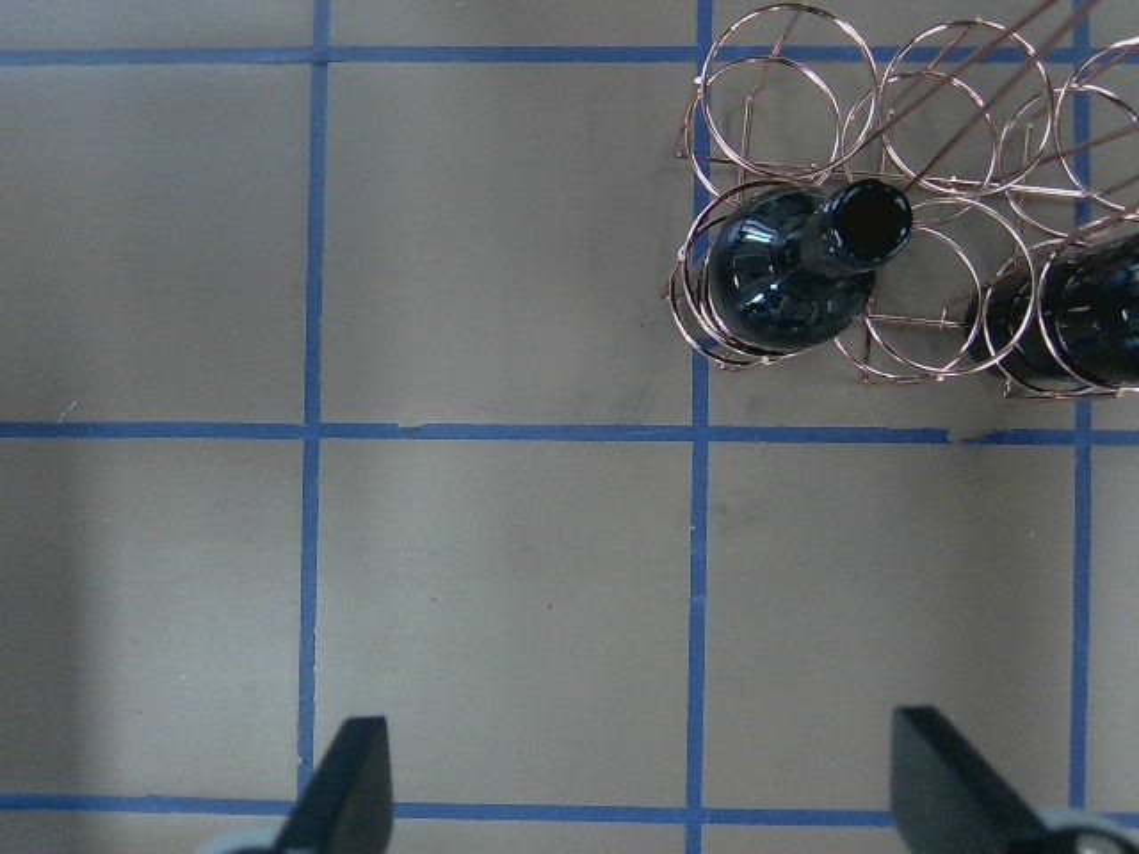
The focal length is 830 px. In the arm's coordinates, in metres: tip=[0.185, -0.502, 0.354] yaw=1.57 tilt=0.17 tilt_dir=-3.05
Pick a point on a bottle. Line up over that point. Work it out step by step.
Bottle: at (796, 257)
Where the gripper would land: (605, 555)
Offset right in the image ≈ 0.074 m
Offset up in the image ≈ 0.131 m
Image right, in the arm's axes = (cos(yaw), sin(yaw)) = (cos(1.57), sin(1.57)) = (0.001, 1.000)
Image up, in the arm's axes = (-sin(yaw), cos(yaw)) = (-1.000, 0.001)
Move = offset right · image right + offset up · image up = 0.074 · (0.001, 1.000) + 0.131 · (-1.000, 0.001) = (-0.131, 0.074) m
Goal = tip + move = (0.185, -0.502) + (-0.131, 0.074) = (0.054, -0.428) m
Length of the move = √((-0.131)² + 0.074²) = 0.150 m
Lined up before the move (within 0.02 m)? 0.150 ≥ 0.02, so no
